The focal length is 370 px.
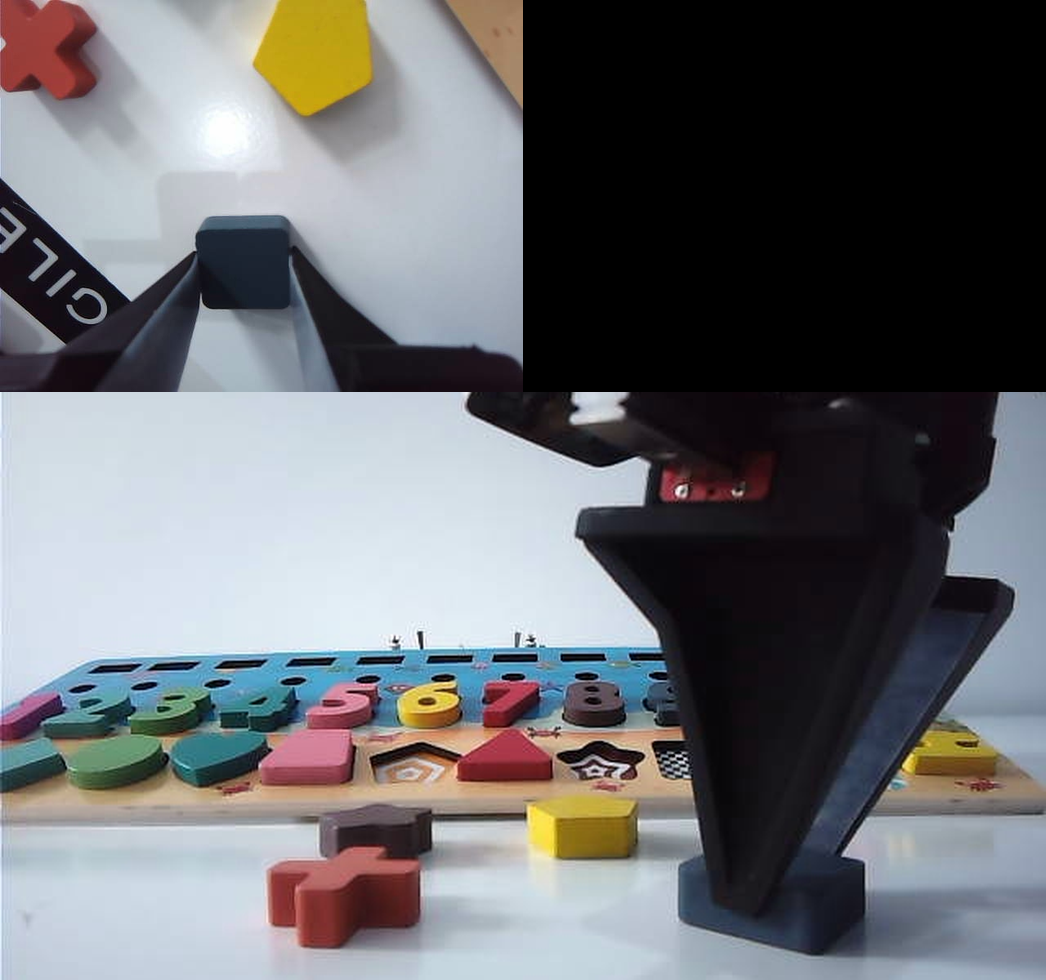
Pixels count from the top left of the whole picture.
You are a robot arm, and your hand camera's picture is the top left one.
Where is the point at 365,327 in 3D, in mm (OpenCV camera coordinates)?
(23, 31, 87)

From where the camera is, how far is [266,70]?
110mm

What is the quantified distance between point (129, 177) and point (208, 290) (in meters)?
0.051

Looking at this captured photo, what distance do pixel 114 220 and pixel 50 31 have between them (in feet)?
0.222

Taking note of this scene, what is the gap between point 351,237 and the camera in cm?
13.6

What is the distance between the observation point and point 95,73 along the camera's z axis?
0.413 ft

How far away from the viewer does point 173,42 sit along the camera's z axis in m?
0.121

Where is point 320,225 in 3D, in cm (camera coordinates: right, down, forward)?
(2.0, 1.1, 13.6)

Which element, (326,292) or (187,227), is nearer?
(326,292)

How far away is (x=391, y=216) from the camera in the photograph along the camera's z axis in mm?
132

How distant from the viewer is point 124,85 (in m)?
0.127

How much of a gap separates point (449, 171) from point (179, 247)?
0.331 feet

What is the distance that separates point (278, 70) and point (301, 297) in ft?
0.218

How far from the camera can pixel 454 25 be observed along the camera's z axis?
10.8 centimetres

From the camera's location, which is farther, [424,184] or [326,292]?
[424,184]

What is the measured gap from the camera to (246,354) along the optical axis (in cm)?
15.9

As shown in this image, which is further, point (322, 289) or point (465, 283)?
point (465, 283)
